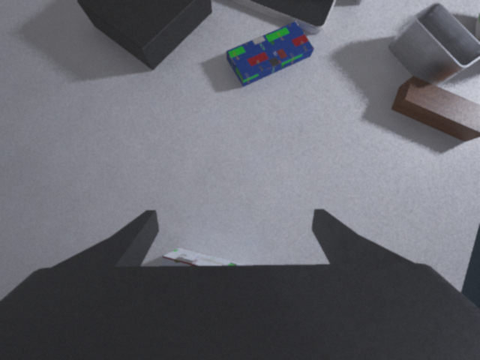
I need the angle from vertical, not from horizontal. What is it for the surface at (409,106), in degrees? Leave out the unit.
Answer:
1
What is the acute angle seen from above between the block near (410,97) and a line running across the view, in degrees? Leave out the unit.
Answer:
26
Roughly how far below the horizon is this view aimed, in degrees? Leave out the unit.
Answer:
78
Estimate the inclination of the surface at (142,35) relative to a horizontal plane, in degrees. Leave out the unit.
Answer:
0
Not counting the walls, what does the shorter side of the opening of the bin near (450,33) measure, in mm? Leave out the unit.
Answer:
32
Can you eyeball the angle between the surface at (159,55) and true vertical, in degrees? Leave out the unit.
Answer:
0
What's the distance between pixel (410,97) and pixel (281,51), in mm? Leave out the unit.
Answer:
132
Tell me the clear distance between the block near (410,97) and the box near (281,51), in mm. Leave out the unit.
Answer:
99
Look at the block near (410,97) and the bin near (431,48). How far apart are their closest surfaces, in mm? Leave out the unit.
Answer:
10
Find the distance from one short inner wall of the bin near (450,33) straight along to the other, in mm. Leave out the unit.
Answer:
65
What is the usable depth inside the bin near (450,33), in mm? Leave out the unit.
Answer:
34
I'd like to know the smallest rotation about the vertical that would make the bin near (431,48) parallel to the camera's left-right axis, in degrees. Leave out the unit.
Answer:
56
